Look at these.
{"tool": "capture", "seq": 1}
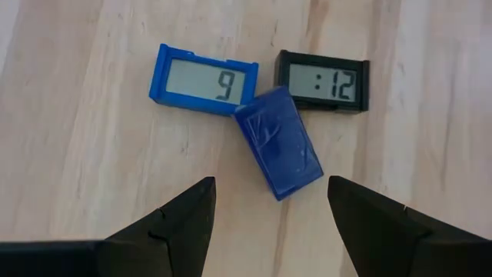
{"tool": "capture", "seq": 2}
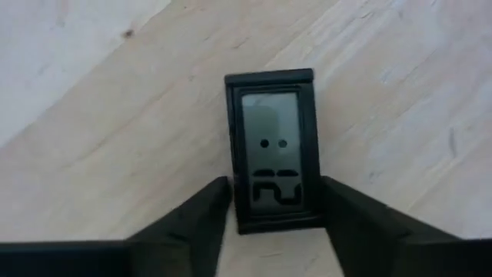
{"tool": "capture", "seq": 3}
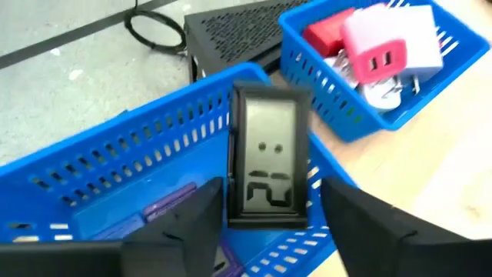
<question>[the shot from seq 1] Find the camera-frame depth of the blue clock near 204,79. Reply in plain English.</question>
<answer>About 15.8 centimeters from the camera.</answer>
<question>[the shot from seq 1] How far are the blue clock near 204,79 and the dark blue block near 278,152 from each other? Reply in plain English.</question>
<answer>About 6.5 centimeters.</answer>
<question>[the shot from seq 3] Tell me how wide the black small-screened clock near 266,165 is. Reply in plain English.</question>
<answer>I'd say 2.9 centimeters.</answer>
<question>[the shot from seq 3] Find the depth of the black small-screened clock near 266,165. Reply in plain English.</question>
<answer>9.7 centimeters from the camera.</answer>
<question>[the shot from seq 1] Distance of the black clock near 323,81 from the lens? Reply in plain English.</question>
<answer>Looks like 17.1 centimeters.</answer>
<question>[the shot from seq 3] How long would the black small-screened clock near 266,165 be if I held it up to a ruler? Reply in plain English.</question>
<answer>Looks like 5.4 centimeters.</answer>
